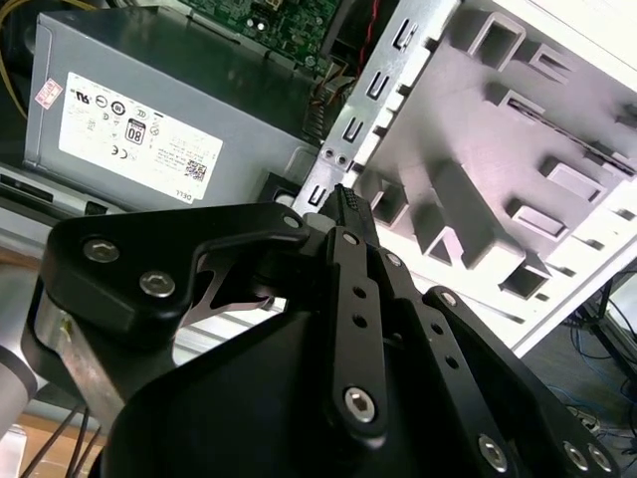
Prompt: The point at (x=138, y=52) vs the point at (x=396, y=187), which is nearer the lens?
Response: the point at (x=138, y=52)

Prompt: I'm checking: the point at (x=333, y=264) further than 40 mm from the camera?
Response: yes

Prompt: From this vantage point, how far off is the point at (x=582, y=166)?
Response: 353 mm

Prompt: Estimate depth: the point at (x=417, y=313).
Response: 99 mm

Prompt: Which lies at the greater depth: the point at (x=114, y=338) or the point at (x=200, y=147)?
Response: the point at (x=200, y=147)

